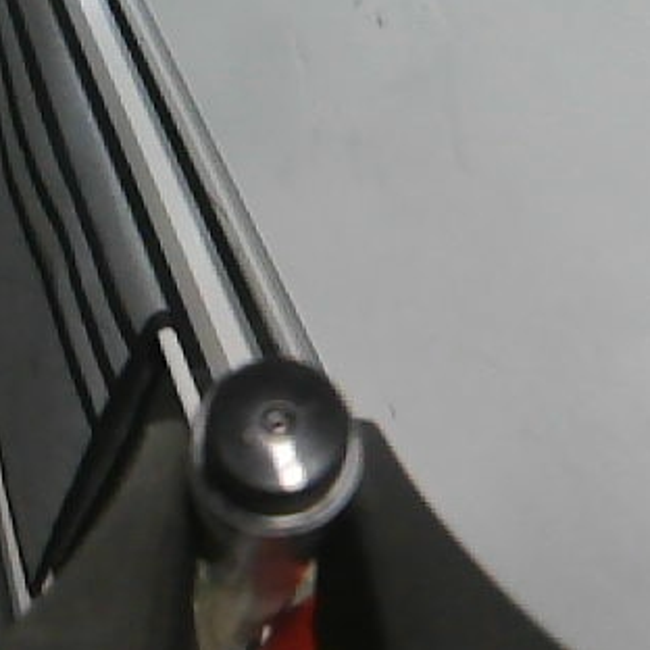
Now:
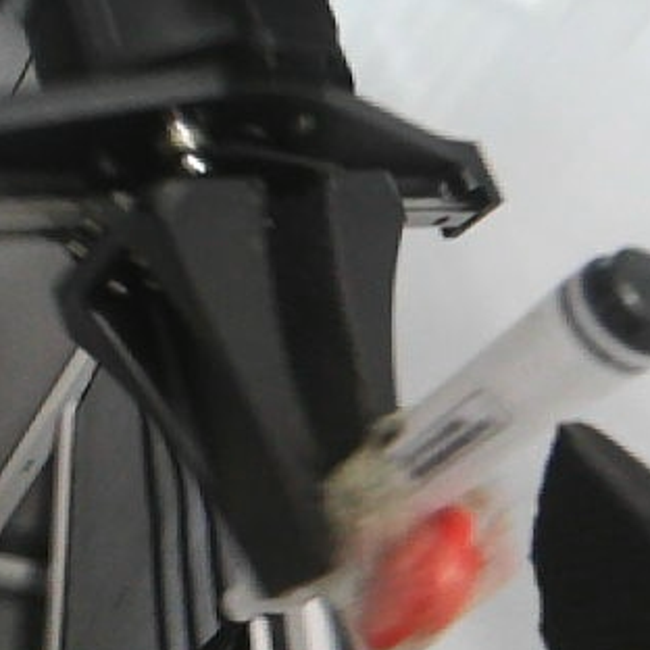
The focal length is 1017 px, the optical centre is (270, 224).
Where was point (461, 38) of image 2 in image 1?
out of view
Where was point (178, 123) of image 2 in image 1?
out of view
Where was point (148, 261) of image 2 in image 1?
out of view
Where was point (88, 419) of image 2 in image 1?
out of view
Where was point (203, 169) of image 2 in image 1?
out of view
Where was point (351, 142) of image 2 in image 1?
out of view
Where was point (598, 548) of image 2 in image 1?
on the gripper
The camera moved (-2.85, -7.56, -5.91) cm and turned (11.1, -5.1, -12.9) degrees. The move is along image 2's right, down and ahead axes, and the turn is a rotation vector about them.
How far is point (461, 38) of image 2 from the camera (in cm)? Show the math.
In image 1: out of view, so can't triangulate
Estimated depth ≈ 61.1 cm
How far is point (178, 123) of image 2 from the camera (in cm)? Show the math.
In image 1: out of view, so can't triangulate
Estimated depth ≈ 18.8 cm
